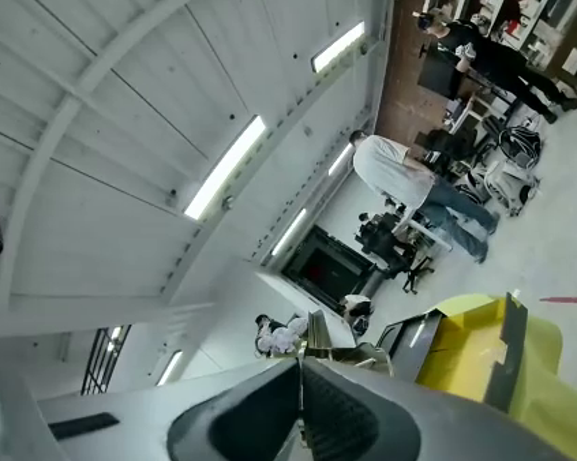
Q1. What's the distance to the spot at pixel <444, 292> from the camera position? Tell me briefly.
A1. About 189 cm.

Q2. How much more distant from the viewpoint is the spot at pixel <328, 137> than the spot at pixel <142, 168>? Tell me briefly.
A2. Roughly 280 cm farther from the camera.

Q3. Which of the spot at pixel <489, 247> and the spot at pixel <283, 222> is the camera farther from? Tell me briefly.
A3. It would be the spot at pixel <283, 222>.

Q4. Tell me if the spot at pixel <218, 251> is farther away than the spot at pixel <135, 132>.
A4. Yes

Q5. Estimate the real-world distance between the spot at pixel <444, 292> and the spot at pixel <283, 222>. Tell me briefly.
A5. Best guess: 368 cm.

